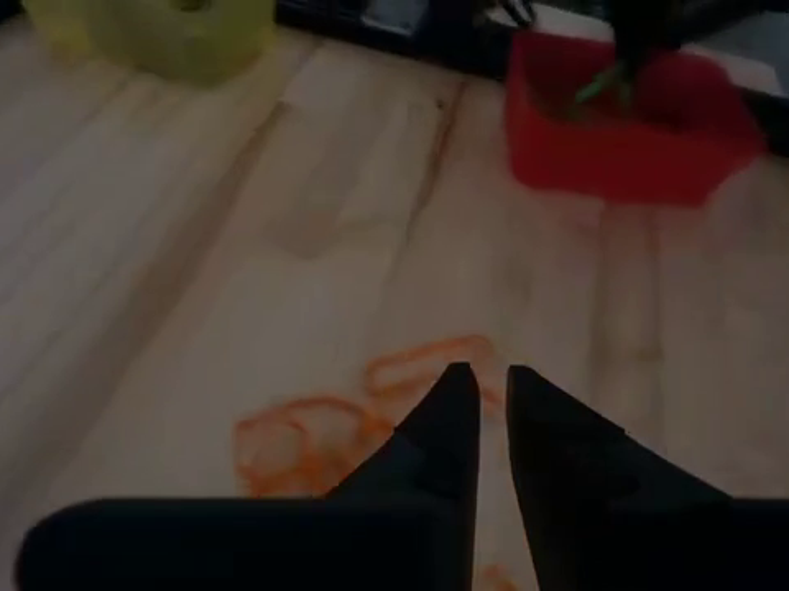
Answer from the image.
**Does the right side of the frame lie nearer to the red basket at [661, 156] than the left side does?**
yes

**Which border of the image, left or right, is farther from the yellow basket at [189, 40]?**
right

